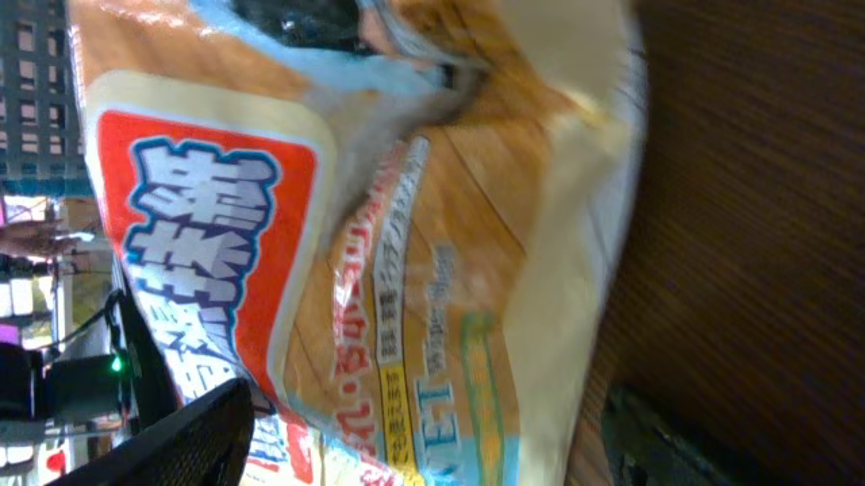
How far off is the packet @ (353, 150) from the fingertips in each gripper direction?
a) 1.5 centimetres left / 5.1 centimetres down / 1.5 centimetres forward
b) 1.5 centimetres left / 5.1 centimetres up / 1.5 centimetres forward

b

